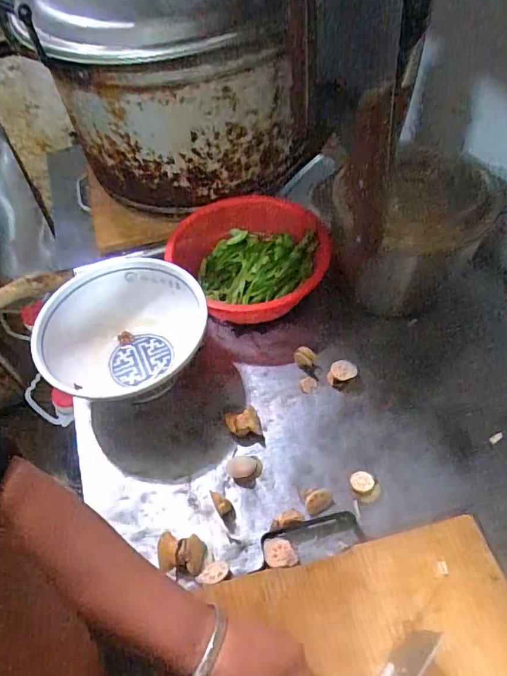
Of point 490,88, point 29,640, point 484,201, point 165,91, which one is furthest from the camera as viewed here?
point 490,88

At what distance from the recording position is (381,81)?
63.1cm

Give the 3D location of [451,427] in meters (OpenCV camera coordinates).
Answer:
(0.221, 0.101, 0.525)

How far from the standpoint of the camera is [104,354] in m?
0.606

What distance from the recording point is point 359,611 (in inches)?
15.61

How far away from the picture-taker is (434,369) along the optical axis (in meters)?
0.562

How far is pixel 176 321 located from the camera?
59.4cm

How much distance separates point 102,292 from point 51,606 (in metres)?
0.405

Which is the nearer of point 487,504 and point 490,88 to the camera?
point 487,504

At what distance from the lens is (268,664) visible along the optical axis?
1.042 feet

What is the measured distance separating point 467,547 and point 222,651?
9.68 inches

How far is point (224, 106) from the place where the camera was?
621 millimetres

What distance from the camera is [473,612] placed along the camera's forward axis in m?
0.387

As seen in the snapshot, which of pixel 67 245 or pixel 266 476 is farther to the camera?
pixel 67 245

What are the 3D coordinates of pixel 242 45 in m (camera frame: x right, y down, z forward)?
(-0.014, -0.333, 0.575)

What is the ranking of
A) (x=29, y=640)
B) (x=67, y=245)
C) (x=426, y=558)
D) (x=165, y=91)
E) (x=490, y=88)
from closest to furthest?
(x=29, y=640)
(x=426, y=558)
(x=165, y=91)
(x=490, y=88)
(x=67, y=245)

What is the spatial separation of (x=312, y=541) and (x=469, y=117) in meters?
0.711

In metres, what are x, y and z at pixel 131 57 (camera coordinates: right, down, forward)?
(-0.141, -0.319, 0.568)

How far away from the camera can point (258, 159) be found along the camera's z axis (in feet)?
2.272

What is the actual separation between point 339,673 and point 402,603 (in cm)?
8.1

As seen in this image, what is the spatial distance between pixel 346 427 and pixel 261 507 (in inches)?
5.25

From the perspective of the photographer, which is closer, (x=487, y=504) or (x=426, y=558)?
(x=426, y=558)

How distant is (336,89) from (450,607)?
1.964ft
